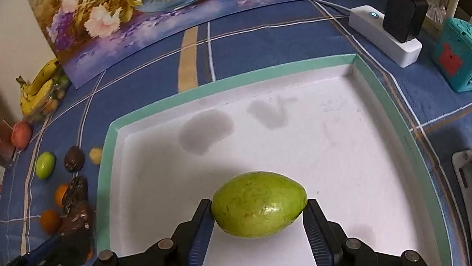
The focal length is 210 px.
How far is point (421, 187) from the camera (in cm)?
13.2
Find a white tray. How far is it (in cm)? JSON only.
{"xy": [313, 122], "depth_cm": 19.1}
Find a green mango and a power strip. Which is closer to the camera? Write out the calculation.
Green mango: pixel (256, 204), depth ≈ 10.1 cm
Power strip: pixel (364, 19), depth ≈ 22.5 cm
Compare the depths: 10.1 < 22.5
Closer to the camera: green mango
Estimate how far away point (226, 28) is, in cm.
29.1
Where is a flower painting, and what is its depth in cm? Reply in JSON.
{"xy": [103, 13], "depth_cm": 24.1}
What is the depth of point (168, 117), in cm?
21.7
